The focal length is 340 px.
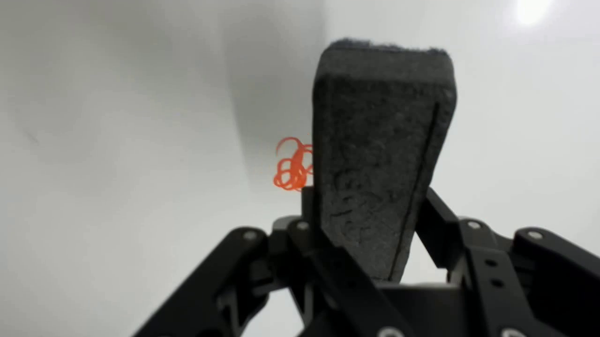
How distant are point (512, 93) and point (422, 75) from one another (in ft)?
0.58

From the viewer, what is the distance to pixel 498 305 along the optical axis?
0.08m

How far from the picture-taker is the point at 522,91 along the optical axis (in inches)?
10.02

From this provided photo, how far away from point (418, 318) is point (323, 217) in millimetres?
75

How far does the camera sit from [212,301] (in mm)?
88

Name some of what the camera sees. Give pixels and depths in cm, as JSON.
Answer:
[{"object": "eraser", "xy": [374, 154], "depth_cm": 13.7}]

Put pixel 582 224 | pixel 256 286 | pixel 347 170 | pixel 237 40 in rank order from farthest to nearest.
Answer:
pixel 582 224, pixel 237 40, pixel 347 170, pixel 256 286

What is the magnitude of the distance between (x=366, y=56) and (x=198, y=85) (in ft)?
0.54

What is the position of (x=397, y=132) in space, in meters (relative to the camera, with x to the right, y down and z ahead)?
(0.036, -0.014, 0.130)

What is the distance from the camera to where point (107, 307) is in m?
0.41

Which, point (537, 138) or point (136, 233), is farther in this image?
point (136, 233)

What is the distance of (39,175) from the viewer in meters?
0.31

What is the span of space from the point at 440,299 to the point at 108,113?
27.7cm

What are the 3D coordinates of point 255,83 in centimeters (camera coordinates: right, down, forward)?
(-3.5, -6.4, 25.6)

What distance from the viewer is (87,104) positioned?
271 millimetres

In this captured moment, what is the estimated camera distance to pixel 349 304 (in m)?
0.08

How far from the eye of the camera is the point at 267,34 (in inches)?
9.34

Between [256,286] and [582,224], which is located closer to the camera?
[256,286]
